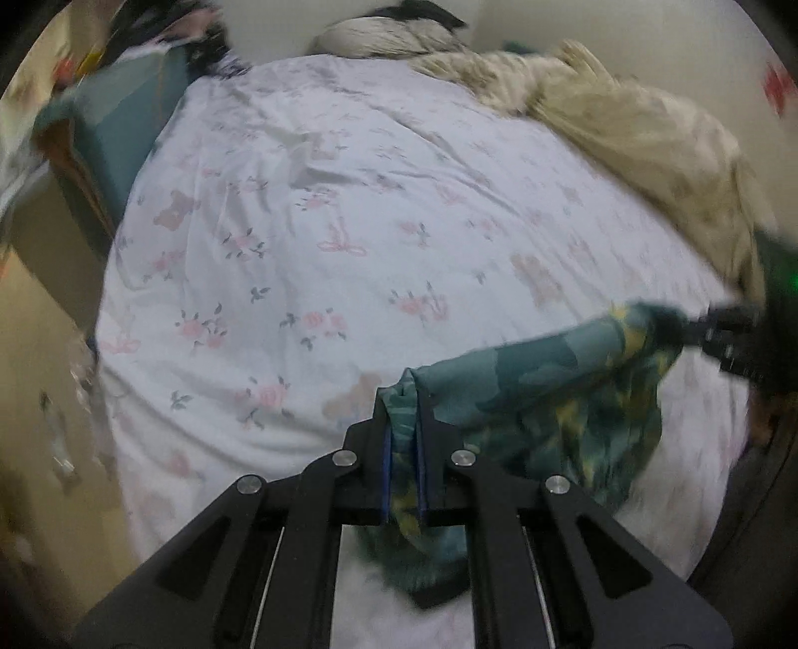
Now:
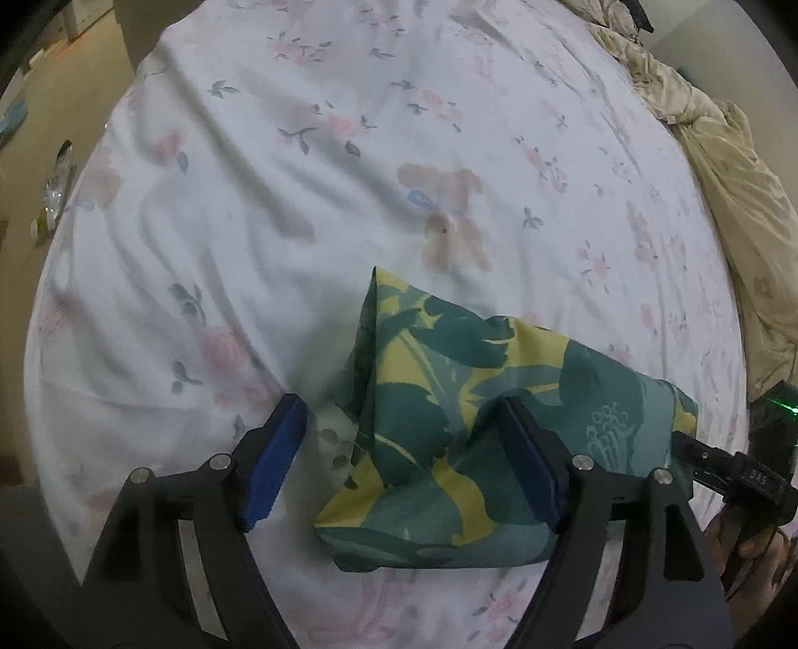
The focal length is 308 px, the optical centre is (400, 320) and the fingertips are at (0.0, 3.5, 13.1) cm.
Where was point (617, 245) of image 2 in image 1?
[510, 300]
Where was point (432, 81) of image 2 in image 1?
[306, 296]
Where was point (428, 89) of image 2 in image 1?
[307, 311]
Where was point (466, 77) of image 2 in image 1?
[330, 262]
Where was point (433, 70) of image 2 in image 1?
[303, 280]
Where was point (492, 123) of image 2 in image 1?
[367, 304]
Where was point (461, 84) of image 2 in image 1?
[328, 278]
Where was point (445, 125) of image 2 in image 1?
[334, 340]
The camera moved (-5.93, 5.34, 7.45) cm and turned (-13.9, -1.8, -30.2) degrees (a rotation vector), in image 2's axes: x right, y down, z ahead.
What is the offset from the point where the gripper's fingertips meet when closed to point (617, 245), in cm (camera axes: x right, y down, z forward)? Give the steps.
Match in image 1: (510, 300)
Lens distortion: too large to triangulate
Depth ~ 21.0 cm
Right of the camera ~ 18.5 cm
Down from the camera ~ -6.4 cm
Offset = (right, down, depth) - fingertips = (18.5, -6.4, 21.0) - (0.0, 3.5, 13.1) = (18.5, -9.9, 7.9) cm
Between the fingers? no
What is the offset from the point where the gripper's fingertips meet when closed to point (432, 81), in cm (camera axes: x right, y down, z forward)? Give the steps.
Match in image 1: (306, 296)
Lens distortion: too large to triangulate
Depth ~ 16.9 cm
Right of the camera ~ 2.2 cm
Down from the camera ~ -17.0 cm
Offset = (right, down, depth) - fingertips = (2.2, -17.0, 16.9) - (0.0, 3.5, 13.1) = (2.2, -20.5, 3.8) cm
Between the fingers? no
